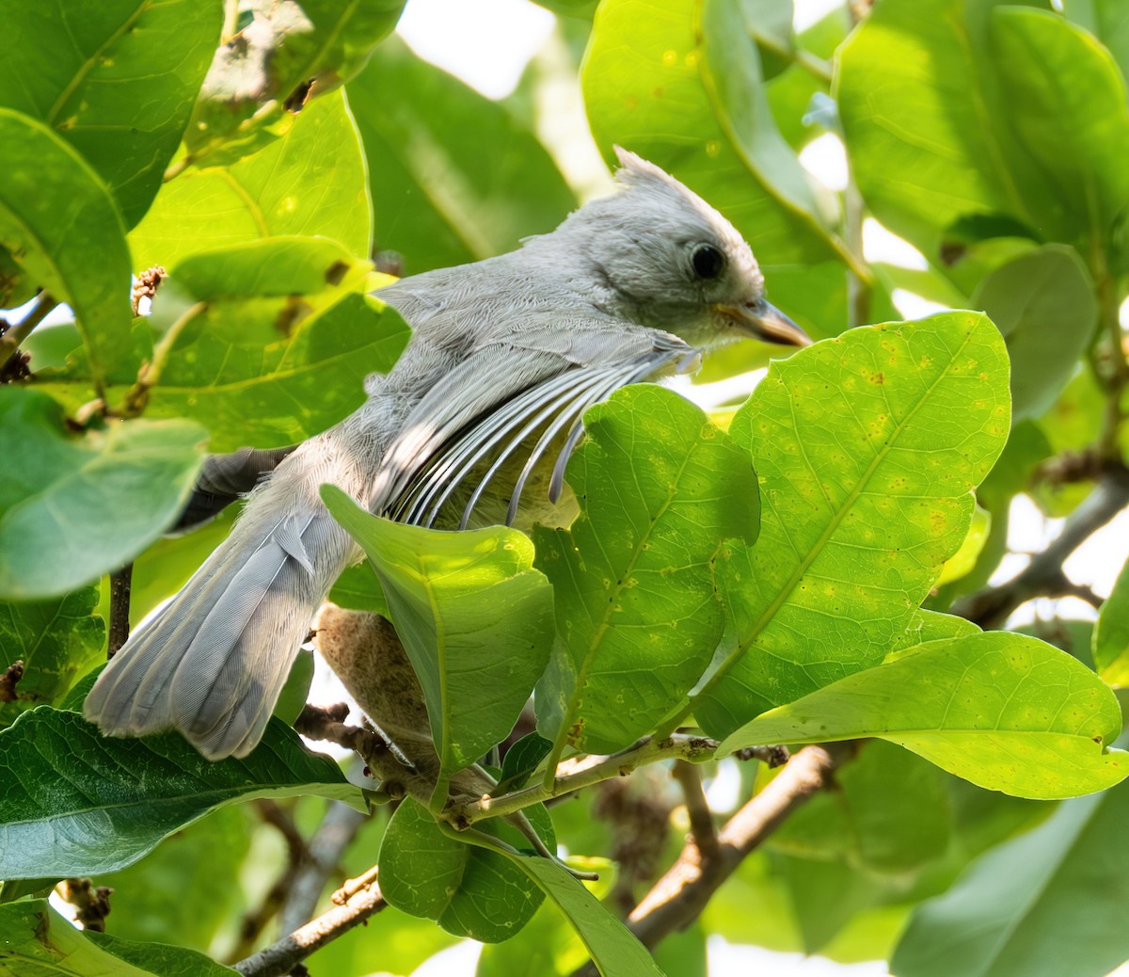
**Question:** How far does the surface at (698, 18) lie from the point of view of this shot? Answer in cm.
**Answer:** The camera sees the surface at (698, 18) at a depth of 36.8 centimeters.

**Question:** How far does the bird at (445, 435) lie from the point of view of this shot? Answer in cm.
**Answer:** From the lens, the bird at (445, 435) is about 31.9 centimeters away.

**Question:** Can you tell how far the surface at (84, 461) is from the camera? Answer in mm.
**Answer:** From where the picture was taken, the surface at (84, 461) is about 207 millimeters away.

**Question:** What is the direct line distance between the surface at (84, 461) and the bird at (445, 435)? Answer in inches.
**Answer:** The surface at (84, 461) and the bird at (445, 435) sit about 4.6 inches from each other.

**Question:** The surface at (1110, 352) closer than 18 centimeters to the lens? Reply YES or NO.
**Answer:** NO.

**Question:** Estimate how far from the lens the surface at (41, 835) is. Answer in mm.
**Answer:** The distance between the lens and the surface at (41, 835) is 240 millimeters.

